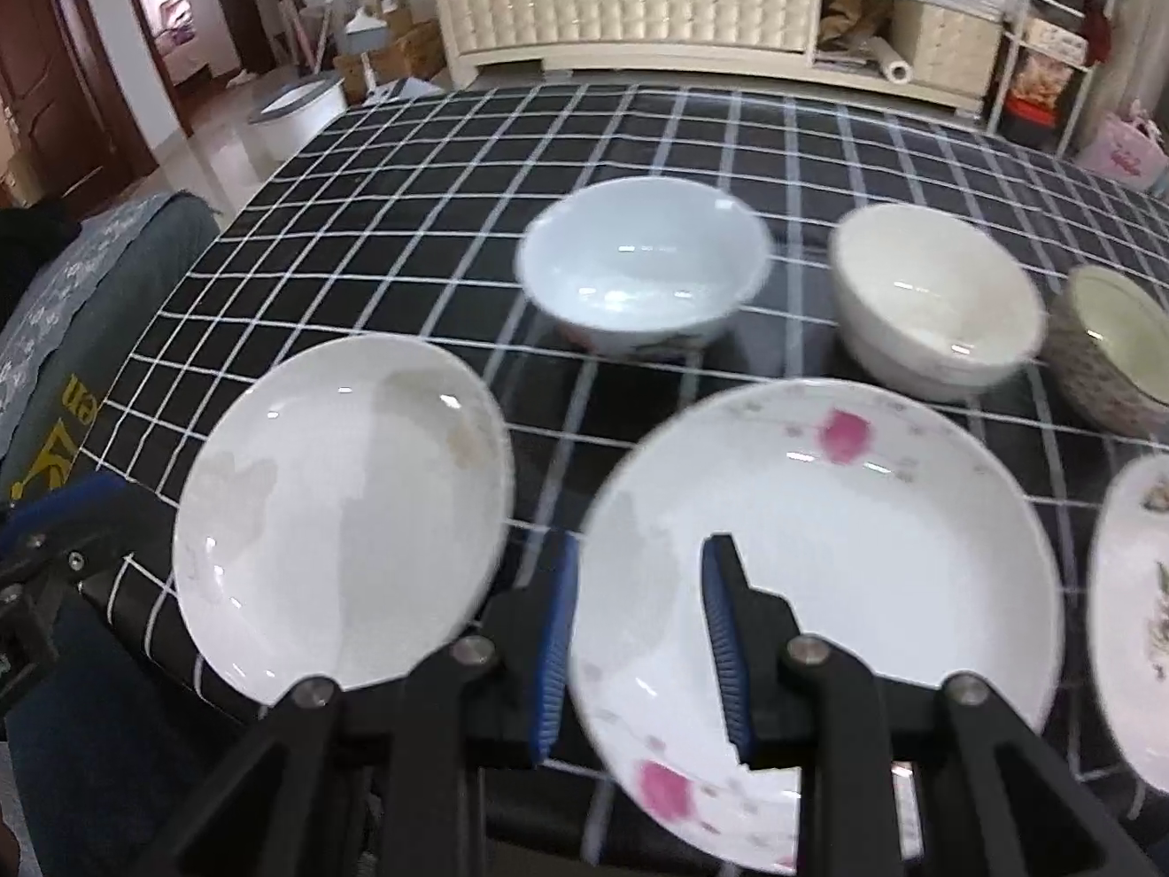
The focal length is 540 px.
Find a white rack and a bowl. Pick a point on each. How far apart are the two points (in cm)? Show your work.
White rack: pixel (992, 120), depth ≈ 127.5 cm
Bowl: pixel (643, 267), depth ≈ 28.2 cm
Gap across the image ≈ 140.6 cm
Depth gap = 127.5 - 28.2 = 99.3 cm
Total distance = sqrt(gap across the image^2 + depth gap^2) = sqrt(140.6^2 + 99.3^2) = 172.1 cm
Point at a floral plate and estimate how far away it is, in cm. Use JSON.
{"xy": [903, 547], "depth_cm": 20.4}
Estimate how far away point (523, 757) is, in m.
0.06
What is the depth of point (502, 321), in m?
0.30
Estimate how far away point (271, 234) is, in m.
0.38
